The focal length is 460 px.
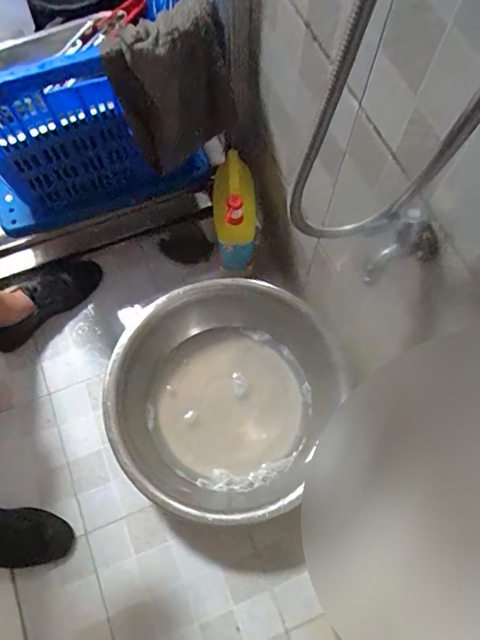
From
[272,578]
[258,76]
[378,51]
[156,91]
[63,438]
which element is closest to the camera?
[378,51]

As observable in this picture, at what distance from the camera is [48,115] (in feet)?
2.406

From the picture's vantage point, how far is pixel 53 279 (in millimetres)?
1046

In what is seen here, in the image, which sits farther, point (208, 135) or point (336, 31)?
point (208, 135)

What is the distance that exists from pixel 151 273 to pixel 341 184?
59.0 cm

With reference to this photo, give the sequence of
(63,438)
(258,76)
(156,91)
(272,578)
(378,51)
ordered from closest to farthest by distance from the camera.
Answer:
1. (378,51)
2. (156,91)
3. (258,76)
4. (272,578)
5. (63,438)

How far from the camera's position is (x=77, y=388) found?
3.253 feet

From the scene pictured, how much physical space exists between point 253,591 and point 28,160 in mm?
880

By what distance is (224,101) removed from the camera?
2.851ft

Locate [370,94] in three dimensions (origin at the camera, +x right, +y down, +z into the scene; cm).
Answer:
(14.5, -25.1, 51.1)

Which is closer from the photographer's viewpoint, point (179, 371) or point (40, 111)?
point (40, 111)

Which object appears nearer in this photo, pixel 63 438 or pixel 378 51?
pixel 378 51

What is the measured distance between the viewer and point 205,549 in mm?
891

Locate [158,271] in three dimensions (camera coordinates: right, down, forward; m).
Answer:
(-0.198, -0.118, 1.107)

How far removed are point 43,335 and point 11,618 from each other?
549mm

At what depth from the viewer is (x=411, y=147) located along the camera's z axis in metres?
0.471

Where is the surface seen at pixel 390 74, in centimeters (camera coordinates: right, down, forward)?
(15.3, -24.9, 46.6)

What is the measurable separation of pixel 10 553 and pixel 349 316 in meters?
0.801

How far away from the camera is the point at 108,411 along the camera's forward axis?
2.801 feet

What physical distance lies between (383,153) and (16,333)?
0.864m

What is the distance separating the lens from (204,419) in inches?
38.29

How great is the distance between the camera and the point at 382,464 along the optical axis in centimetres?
88.0

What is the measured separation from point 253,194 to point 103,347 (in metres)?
0.485
